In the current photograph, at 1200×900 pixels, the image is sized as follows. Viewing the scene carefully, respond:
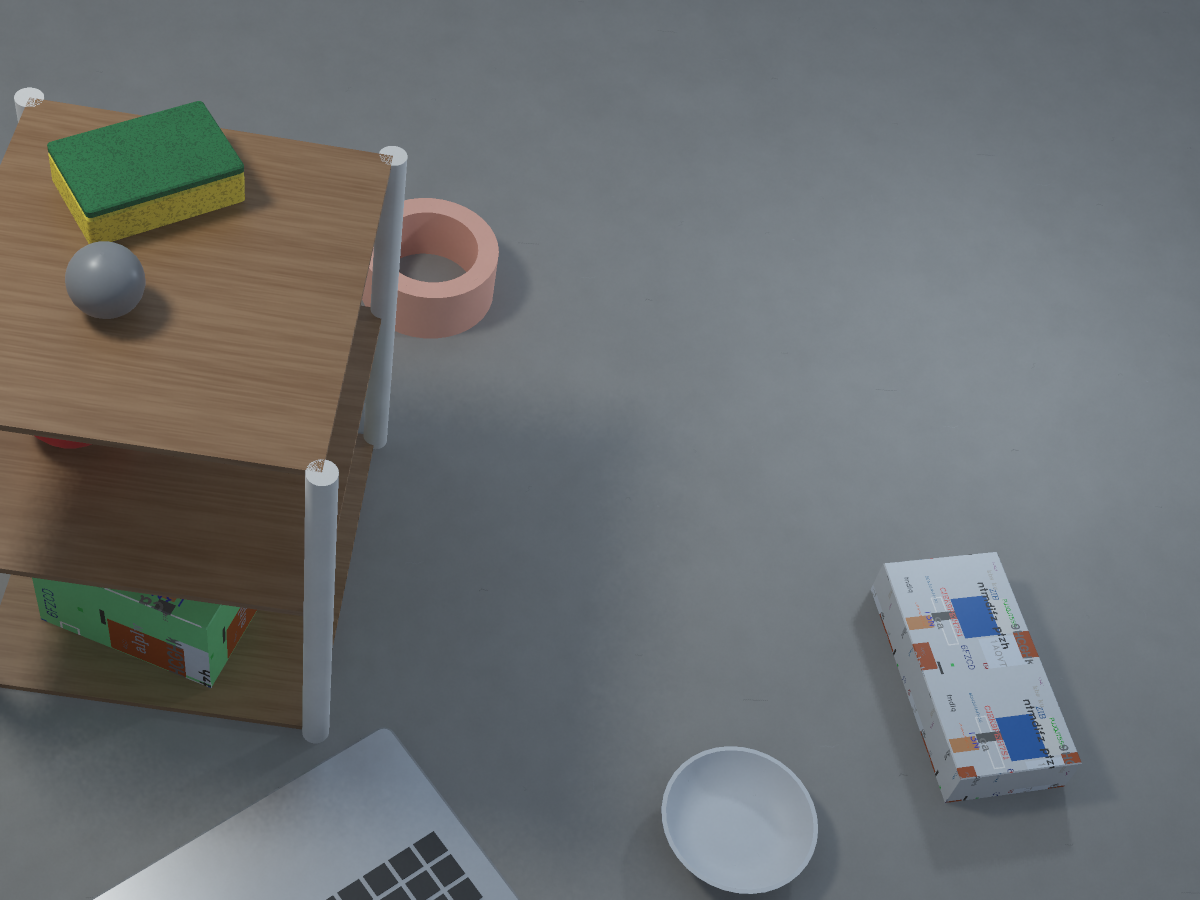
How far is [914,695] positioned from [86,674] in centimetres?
57.0

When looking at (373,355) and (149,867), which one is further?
(373,355)

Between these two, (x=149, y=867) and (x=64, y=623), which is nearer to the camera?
(x=149, y=867)

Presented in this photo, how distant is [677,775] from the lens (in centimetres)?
115.2

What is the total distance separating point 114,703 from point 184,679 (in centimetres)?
4.7

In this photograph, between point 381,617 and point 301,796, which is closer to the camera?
point 301,796

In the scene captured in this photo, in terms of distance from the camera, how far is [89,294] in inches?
37.10

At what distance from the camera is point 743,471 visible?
4.411 feet

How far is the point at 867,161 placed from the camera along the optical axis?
1582 millimetres

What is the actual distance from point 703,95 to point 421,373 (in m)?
0.433

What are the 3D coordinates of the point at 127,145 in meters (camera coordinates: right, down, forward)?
(-0.276, -0.178, 1.014)

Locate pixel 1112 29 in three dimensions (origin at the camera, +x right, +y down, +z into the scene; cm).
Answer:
(51.8, -42.5, 175.4)

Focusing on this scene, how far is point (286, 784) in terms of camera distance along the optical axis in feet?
3.679

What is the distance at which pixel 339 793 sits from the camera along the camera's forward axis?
1122mm

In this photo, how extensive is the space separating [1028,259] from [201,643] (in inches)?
32.01

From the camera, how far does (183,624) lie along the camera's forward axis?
3.636ft

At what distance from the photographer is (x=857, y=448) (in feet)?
4.510
